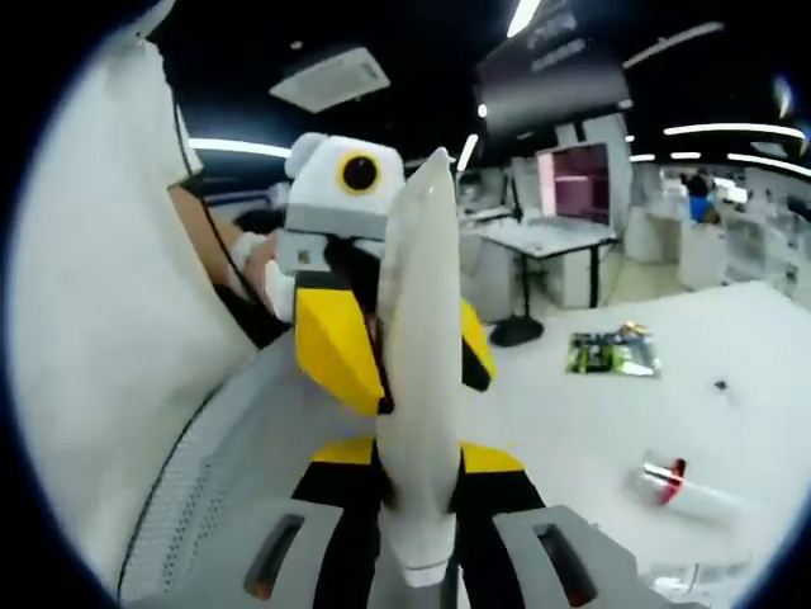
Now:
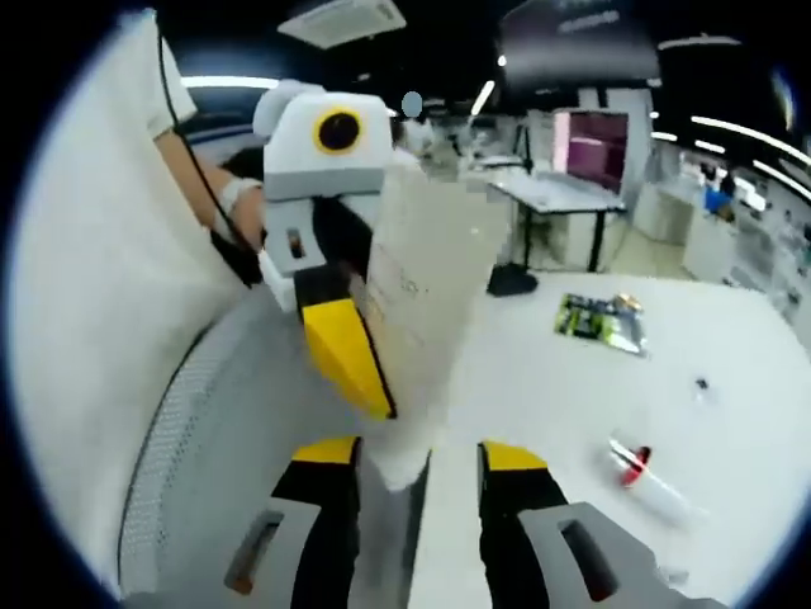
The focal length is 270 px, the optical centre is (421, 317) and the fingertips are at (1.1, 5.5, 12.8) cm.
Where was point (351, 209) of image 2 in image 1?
[366, 251]
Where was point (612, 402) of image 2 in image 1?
[636, 427]
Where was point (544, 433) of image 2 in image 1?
[572, 471]
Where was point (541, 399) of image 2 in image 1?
[564, 439]
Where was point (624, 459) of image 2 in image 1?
[659, 478]
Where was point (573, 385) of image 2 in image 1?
[594, 419]
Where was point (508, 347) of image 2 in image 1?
[523, 394]
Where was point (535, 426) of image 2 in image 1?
[562, 467]
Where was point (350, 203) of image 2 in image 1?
[365, 247]
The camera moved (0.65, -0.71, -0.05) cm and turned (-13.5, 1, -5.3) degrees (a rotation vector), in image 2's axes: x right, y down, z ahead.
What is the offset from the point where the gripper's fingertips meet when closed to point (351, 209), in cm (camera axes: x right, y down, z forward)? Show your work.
Same point in image 1: (366, 251)
Lens distortion: too large to triangulate
Depth ≈ 14.3 cm
Right of the camera ≈ -4.0 cm
Down from the camera ≈ -6.2 cm
From the fingertips = (right, down, depth) - fingertips = (-4.0, -6.2, 14.3) - (1.1, 5.5, 12.8) = (-5.1, -11.7, 1.5) cm
Would the fingertips close on that exact spot? no
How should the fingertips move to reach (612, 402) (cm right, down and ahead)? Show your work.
Same point in image 1: (636, 427)
Lens distortion: too large to triangulate
Depth ≈ 24.7 cm
Right of the camera ≈ 22.4 cm
Down from the camera ≈ 10.0 cm
From the fingertips = (right, down, depth) - fingertips = (22.4, 10.0, 24.7) - (1.1, 5.5, 12.8) = (21.3, 4.5, 11.9) cm
Would the fingertips close on that exact spot? no
